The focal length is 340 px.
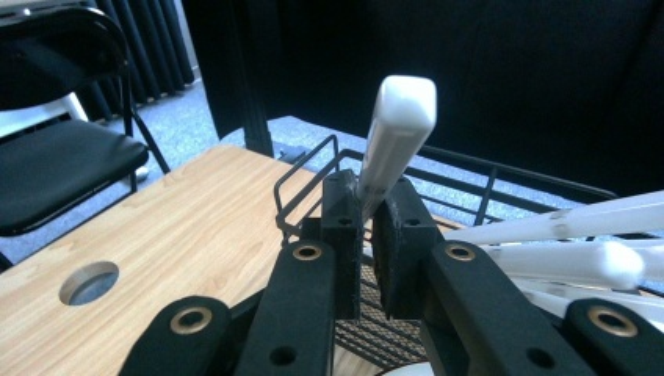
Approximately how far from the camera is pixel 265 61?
132.8 cm

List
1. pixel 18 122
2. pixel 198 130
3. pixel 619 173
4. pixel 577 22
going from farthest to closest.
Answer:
1. pixel 198 130
2. pixel 18 122
3. pixel 619 173
4. pixel 577 22

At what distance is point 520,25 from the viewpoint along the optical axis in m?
0.88

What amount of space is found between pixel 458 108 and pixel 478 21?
10.03 inches

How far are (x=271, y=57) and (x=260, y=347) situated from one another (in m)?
1.41

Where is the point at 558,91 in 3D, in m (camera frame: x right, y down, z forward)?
(0.606, -0.257, 0.897)

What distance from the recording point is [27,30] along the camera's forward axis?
1.910 ft

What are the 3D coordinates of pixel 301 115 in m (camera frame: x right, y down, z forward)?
(-0.128, -0.320, 1.489)

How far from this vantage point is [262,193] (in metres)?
0.41

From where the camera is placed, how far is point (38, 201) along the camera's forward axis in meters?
0.71

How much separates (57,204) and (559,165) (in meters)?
1.29

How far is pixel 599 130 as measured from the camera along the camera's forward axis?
2.915 feet

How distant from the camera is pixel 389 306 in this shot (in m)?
0.08

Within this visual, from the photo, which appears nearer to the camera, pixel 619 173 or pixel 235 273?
pixel 235 273

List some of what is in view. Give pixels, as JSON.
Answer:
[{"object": "white spoon handle", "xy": [396, 133]}]

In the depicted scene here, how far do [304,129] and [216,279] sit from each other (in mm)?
1443

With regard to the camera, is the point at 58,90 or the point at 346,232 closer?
the point at 346,232

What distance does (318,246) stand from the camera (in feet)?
0.25
